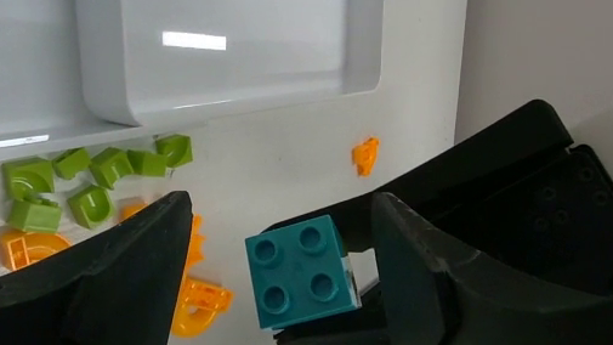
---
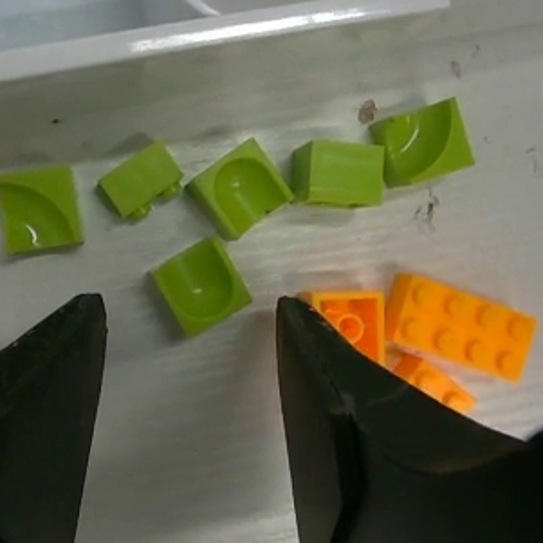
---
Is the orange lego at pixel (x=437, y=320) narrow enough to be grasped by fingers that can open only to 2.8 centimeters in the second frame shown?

Yes.

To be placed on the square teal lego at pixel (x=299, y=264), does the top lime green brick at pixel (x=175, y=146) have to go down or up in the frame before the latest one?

Down.

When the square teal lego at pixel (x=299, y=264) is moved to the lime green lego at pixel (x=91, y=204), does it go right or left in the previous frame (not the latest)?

Left.

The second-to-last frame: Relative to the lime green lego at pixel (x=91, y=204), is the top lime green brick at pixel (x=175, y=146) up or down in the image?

Up.

